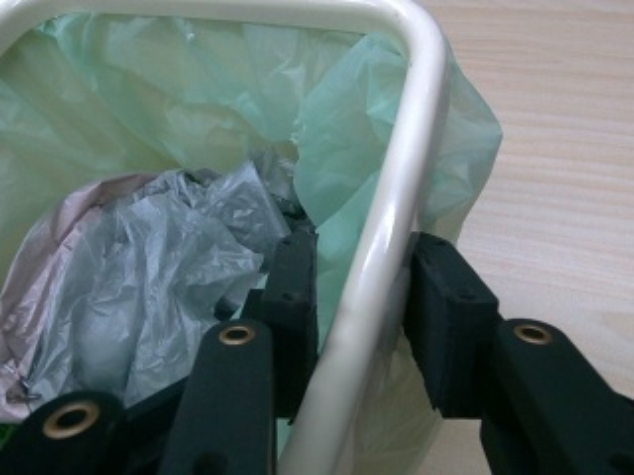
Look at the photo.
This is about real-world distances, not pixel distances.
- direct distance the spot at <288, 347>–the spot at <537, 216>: 206 millimeters.
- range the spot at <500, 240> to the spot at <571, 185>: 54 millimeters.
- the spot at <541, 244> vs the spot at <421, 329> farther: The spot at <541, 244>.
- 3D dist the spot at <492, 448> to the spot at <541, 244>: 186 millimeters.
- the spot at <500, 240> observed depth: 230 millimeters.
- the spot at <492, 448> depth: 66 millimeters.
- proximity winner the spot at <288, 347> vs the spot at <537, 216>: The spot at <288, 347>.
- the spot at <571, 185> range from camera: 238 millimeters.
